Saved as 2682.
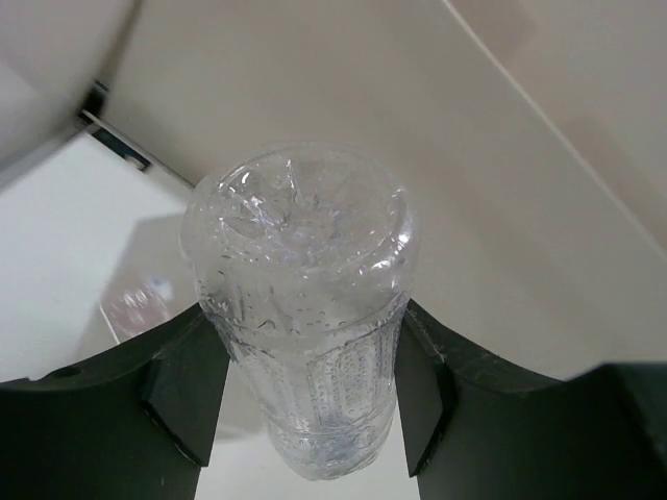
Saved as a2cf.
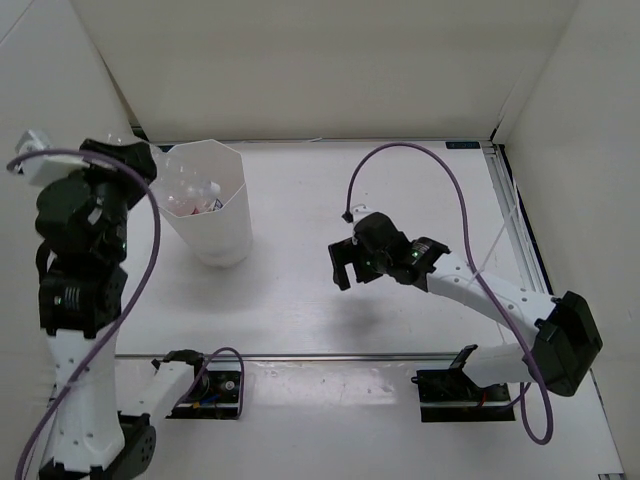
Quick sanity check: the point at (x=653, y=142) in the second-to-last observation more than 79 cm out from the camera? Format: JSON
{"answer": false}
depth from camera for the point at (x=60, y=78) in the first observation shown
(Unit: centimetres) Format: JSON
{"answer_cm": 60.2}
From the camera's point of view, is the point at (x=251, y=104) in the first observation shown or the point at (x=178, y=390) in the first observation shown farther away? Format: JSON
{"answer": "point at (x=251, y=104) in the first observation shown"}
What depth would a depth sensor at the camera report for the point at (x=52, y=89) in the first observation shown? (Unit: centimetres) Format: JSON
{"answer_cm": 60.2}
